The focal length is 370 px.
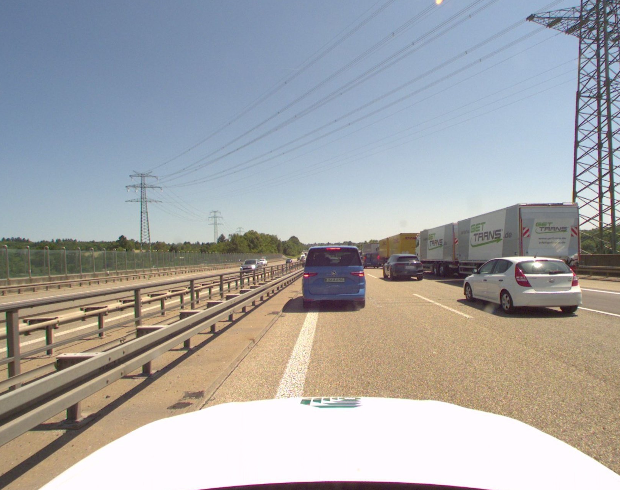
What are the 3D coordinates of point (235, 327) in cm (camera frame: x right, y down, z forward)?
(-155, 173, 782)

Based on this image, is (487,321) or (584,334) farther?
(487,321)

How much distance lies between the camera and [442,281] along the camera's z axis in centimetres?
2205

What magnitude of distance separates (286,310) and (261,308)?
0.75 metres

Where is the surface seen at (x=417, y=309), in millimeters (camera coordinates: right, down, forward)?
(3139, 1837, 10489)

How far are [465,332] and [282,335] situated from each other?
11.8ft

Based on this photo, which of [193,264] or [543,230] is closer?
[543,230]

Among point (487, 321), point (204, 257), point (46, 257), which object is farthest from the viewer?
point (204, 257)

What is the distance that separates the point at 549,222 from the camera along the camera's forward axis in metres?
15.1

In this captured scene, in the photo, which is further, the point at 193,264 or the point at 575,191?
the point at 193,264

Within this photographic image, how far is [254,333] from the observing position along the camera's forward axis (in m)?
7.14

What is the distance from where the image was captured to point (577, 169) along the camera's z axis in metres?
54.5

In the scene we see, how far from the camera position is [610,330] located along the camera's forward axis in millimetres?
6999

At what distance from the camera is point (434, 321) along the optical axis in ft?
27.7

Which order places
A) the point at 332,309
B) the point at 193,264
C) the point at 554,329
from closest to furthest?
the point at 554,329 < the point at 332,309 < the point at 193,264

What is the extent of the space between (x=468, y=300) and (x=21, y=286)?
100 ft

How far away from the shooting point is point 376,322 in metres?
8.51

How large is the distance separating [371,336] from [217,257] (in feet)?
250

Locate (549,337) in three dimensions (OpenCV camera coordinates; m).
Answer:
(4.42, 1.68, 6.54)

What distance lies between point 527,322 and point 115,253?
43380mm

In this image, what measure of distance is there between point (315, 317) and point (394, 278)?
1458 cm

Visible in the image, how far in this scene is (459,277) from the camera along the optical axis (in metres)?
25.0

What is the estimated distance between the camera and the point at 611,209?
49.7 m
